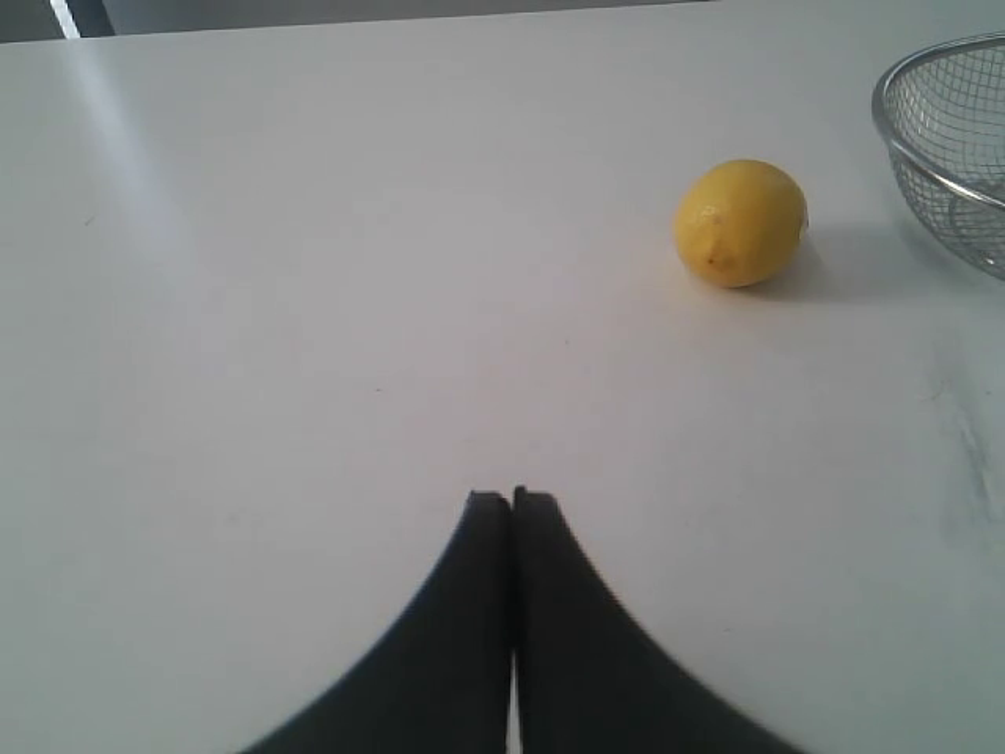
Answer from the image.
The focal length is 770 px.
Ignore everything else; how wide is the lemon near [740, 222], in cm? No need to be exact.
6 cm

